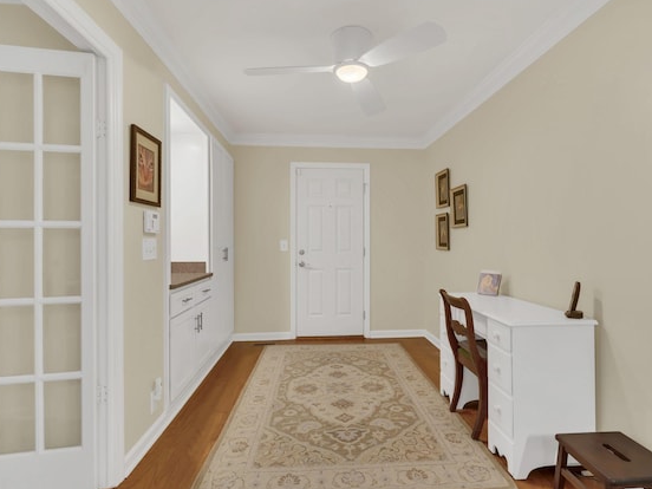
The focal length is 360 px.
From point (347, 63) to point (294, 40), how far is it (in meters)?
0.44

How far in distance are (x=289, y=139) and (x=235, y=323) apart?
2294 millimetres

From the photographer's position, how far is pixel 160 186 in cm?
232

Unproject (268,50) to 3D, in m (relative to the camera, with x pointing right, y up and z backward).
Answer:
(-0.38, 1.29, -2.37)

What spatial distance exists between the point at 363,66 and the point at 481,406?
6.99 ft

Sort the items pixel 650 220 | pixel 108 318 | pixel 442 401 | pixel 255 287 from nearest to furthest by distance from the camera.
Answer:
pixel 650 220
pixel 108 318
pixel 442 401
pixel 255 287

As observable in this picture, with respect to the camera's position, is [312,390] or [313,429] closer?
[313,429]

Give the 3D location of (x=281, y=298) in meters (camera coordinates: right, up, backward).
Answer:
(-0.53, -0.65, -4.36)

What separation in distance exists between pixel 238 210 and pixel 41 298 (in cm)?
271

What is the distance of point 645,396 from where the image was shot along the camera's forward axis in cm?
151

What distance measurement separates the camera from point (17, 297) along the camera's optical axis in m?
1.71

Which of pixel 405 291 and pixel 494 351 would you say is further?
pixel 405 291

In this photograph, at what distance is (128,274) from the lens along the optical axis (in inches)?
75.3

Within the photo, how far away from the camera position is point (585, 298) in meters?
1.84

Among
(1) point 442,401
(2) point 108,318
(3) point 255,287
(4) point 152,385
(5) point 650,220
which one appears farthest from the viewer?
(3) point 255,287

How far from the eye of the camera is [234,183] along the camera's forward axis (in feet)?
14.1

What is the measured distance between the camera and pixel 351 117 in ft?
11.8

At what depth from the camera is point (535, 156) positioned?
7.35 ft

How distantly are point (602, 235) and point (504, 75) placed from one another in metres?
1.45

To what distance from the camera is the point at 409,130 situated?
404 cm

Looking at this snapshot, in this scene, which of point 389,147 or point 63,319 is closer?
point 63,319

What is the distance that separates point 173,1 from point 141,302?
64.6 inches

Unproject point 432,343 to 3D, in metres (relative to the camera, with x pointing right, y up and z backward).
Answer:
(1.24, -1.14, -4.06)
